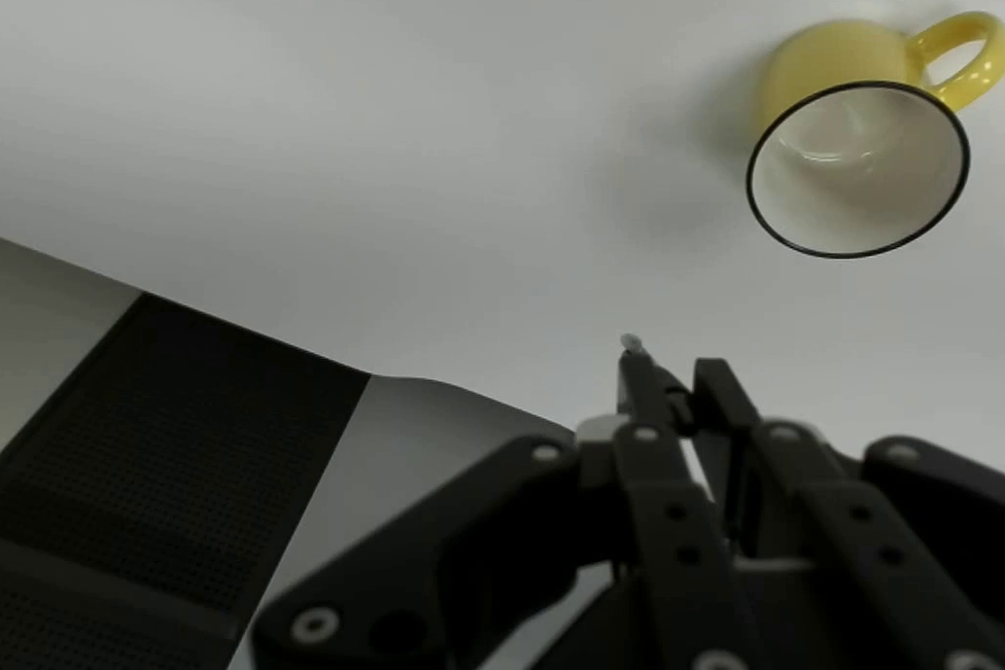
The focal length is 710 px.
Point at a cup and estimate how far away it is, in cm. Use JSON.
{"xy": [859, 160], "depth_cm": 40.4}
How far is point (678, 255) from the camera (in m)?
0.49
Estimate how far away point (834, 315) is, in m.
0.51
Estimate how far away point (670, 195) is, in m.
0.46
